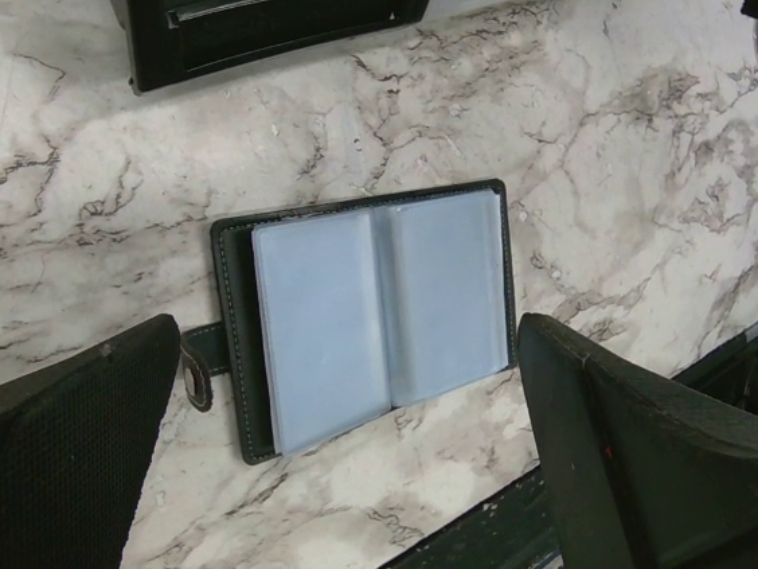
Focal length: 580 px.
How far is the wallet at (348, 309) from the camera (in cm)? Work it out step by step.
True size ≈ 9.9 cm
Endpoints: (332, 203), (365, 422)
Size in pixels = √((365 - 332)² + (422 - 203)²) = 221 px
Distance = focal length · true size / size in pixels = 580 · 9.9 / 221 = 26.0 cm
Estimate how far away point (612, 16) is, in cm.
35.6
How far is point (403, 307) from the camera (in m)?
0.272
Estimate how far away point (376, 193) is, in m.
0.273
